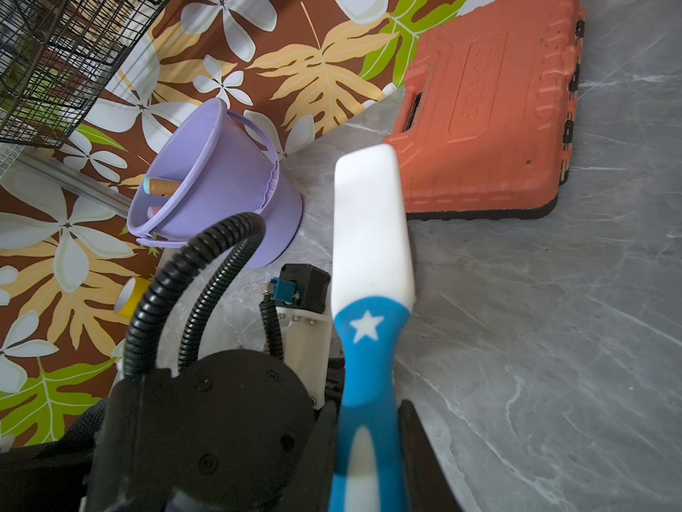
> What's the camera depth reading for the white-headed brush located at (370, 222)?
127 millimeters
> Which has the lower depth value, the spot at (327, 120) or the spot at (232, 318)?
The spot at (232, 318)
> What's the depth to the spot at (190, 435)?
105 millimeters
